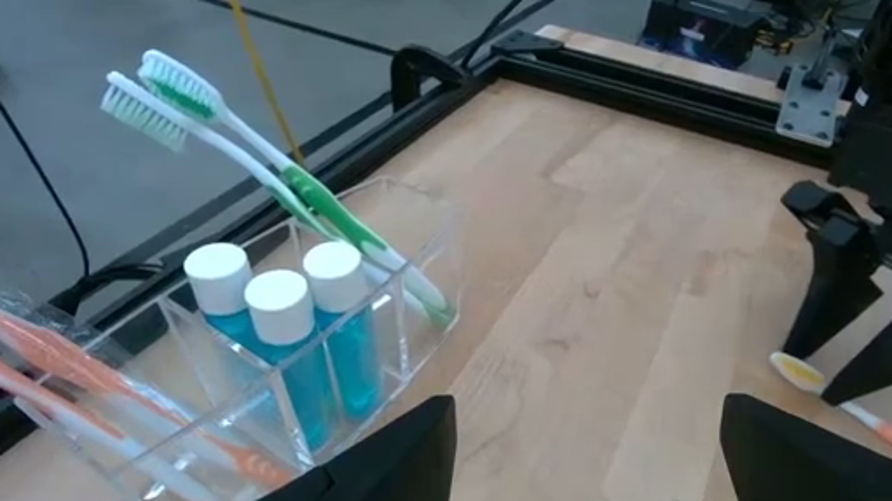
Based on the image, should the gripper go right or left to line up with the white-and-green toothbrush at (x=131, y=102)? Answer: left
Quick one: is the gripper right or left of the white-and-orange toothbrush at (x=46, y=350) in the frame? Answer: right
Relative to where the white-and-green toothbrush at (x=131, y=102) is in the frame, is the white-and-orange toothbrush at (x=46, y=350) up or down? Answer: down
